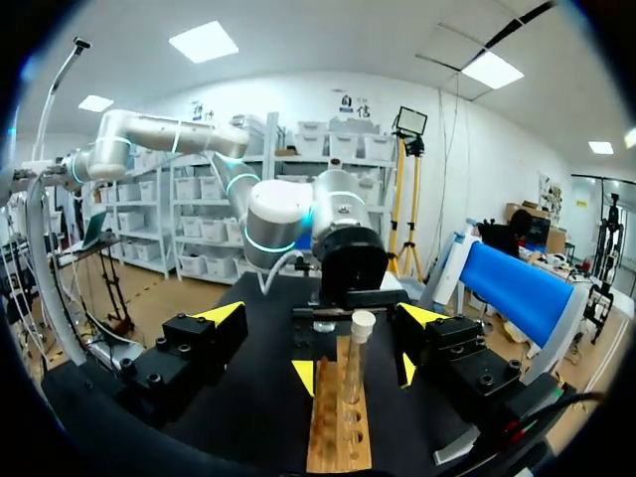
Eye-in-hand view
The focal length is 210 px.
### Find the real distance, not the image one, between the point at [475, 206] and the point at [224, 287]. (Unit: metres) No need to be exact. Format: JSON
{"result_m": 3.4}

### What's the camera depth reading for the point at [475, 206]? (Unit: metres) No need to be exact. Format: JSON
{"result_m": 2.3}

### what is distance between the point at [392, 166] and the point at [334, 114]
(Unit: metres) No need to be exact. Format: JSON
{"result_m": 1.0}

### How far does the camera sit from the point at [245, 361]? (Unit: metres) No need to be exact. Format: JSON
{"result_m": 0.3}

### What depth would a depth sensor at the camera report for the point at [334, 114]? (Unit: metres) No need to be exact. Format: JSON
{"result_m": 2.2}

